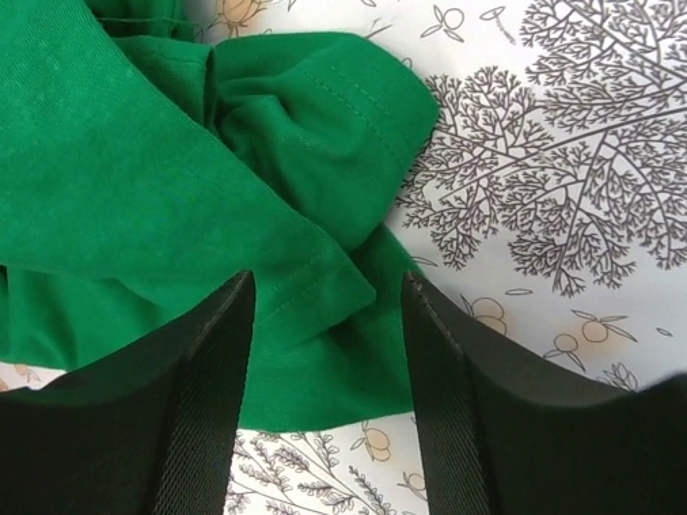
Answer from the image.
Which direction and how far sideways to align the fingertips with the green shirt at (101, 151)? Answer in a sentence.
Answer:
For the fingers to line up with the green shirt at (101, 151), the hand should shift 5.8 cm to the left.
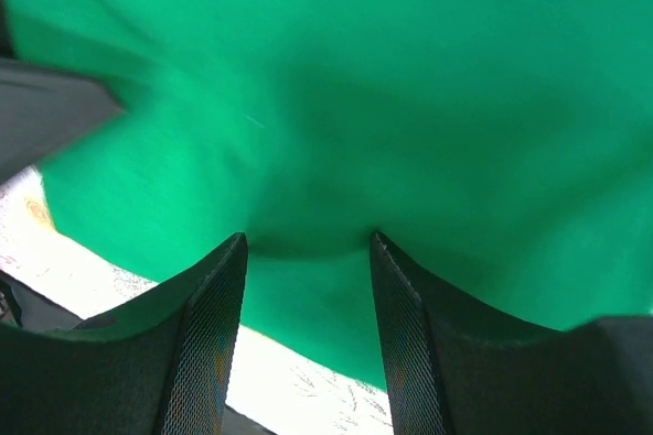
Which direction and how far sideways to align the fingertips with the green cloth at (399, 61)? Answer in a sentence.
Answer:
For the fingers to line up with the green cloth at (399, 61), the hand should shift 2.5 cm to the right.
